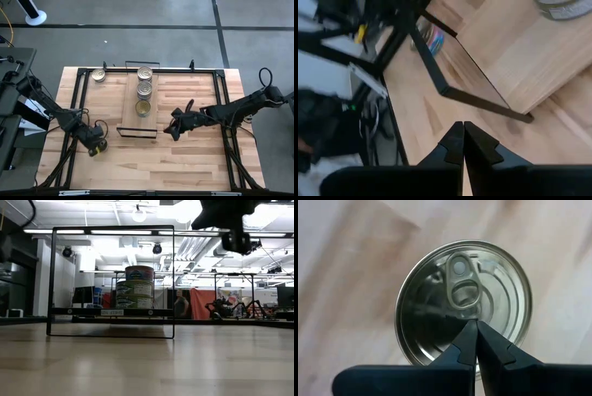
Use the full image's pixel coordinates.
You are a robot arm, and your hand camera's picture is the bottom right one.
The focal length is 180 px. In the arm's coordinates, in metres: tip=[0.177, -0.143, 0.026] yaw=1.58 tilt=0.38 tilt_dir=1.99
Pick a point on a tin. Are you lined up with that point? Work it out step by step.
Tin: pixel (462, 309)
Going straight down, the gripper lands at: (461, 316)
Error right in the picture ≈ 0.001 m
Error up in the picture ≈ 0.007 m
Picture right, in the arm's axes = (cos(yaw), sin(yaw)) = (cos(1.58), sin(1.58)) = (-0.009, 1.000)
Picture up, in the arm's axes = (-sin(yaw), cos(yaw)) = (-1.000, -0.009)
Move = error right × picture right + error up × picture up = 0.001 × (-0.009, 1.000) + 0.007 × (-1.000, -0.009) = (-0.007, 0.001) m
New position = tip + move = (0.177, -0.143) + (-0.007, 0.001) = (0.170, -0.142) m
Length of the move = √((-0.007)² + 0.001²) = 0.007 m
Lined up (within 0.02 m)? 0.007 < 0.02, so yes
